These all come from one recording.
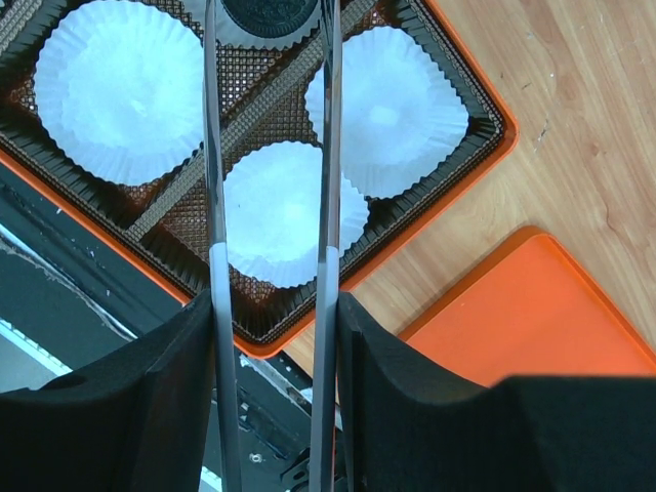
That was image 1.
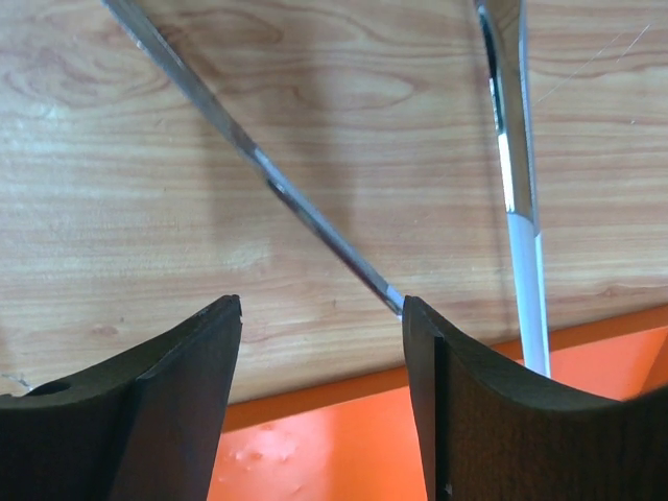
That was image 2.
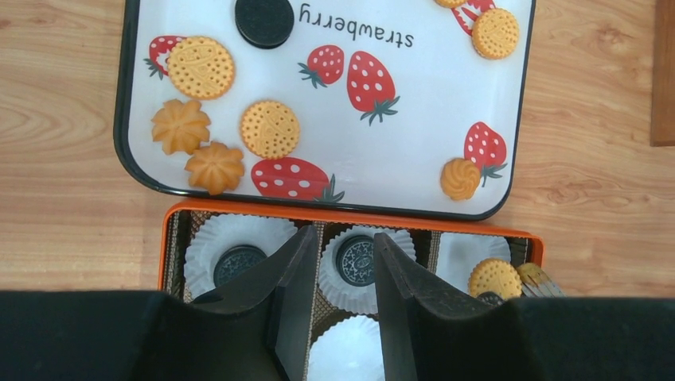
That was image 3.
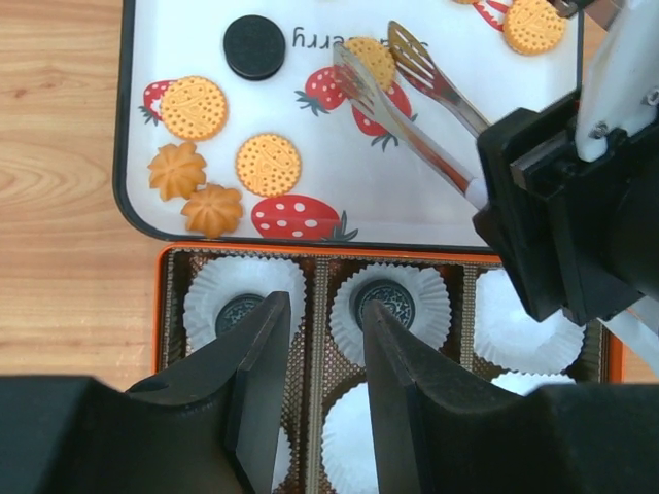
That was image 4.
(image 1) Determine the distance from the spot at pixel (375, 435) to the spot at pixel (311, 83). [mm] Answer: 217
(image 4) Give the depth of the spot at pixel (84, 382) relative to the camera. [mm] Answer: 34
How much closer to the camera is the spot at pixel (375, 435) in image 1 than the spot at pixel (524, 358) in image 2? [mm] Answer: 163
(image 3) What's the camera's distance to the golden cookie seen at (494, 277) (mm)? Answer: 270
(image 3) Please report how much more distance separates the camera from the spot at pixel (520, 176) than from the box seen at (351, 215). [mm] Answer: 99
